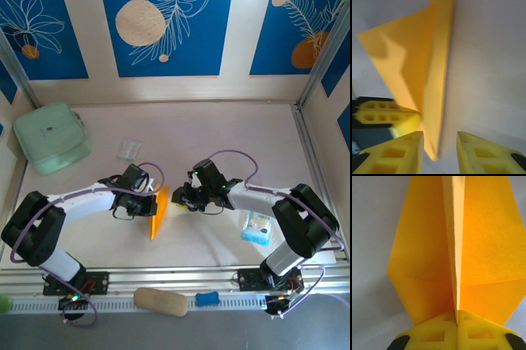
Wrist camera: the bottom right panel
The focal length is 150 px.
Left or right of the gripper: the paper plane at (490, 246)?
right
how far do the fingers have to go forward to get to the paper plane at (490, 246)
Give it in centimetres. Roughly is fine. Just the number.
2
